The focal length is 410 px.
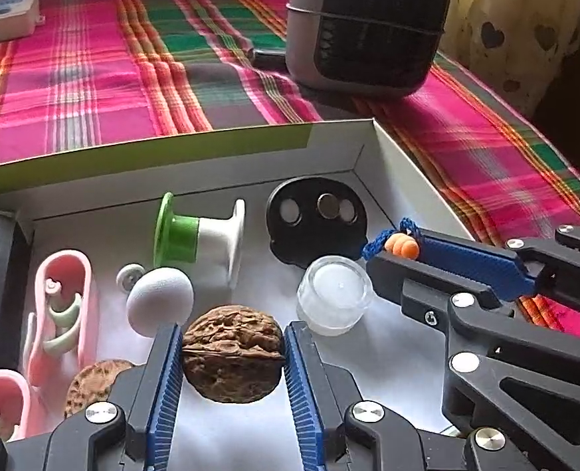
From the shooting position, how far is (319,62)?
0.260m

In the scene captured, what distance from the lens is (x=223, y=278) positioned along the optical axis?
16.3cm

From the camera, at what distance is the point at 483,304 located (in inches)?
4.63

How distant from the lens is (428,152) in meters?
0.266

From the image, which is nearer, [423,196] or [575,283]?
[575,283]

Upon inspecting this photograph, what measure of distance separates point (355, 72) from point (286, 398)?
0.726ft

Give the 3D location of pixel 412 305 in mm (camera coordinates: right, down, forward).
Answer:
(41, 23, 133)

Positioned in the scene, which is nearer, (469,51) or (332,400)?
(332,400)

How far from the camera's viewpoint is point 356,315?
0.493 ft

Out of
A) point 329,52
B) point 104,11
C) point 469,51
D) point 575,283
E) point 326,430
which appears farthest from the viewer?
point 469,51

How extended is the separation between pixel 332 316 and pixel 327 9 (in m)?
0.192

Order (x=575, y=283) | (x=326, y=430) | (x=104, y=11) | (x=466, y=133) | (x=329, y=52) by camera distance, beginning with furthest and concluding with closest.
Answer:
(x=104, y=11)
(x=466, y=133)
(x=329, y=52)
(x=575, y=283)
(x=326, y=430)

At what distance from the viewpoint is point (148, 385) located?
0.085 m

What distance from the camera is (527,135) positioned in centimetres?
33.9

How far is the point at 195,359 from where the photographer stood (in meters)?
0.105

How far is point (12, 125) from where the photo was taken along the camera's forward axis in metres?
0.197

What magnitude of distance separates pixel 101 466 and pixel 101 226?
0.399ft

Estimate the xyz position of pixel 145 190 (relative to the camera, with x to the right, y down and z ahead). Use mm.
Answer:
(-64, -20, 174)

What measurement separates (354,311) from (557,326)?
0.136 m

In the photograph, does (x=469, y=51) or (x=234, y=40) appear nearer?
(x=234, y=40)

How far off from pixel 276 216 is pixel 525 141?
28.9cm

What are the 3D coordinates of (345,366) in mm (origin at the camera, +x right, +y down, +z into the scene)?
(22, 49, 150)

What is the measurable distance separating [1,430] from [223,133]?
0.470 ft
